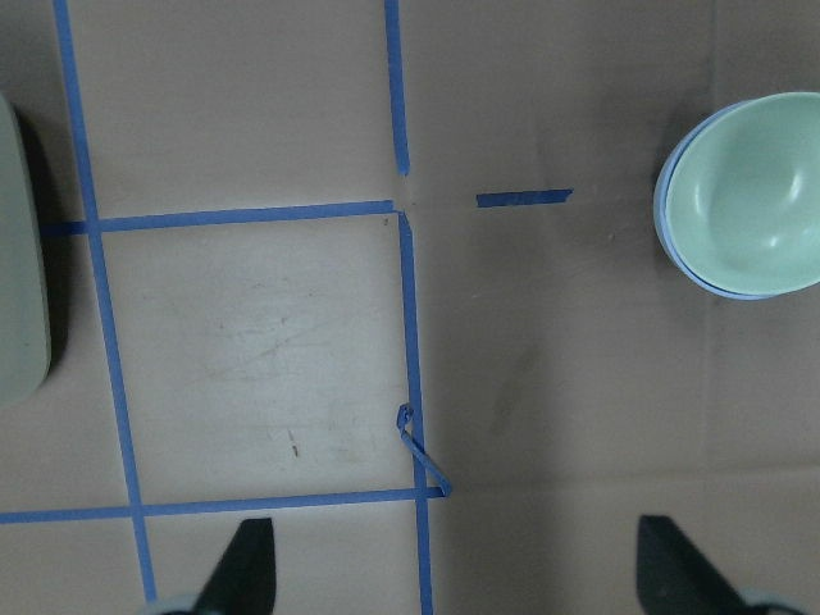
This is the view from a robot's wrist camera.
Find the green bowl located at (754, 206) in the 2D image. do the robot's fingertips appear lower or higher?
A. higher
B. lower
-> B. lower
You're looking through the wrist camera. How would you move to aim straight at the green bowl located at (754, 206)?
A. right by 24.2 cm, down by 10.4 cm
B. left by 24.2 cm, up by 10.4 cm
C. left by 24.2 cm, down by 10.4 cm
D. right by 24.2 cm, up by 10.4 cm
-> D. right by 24.2 cm, up by 10.4 cm
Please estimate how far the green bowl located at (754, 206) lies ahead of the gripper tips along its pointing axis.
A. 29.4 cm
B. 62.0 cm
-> A. 29.4 cm
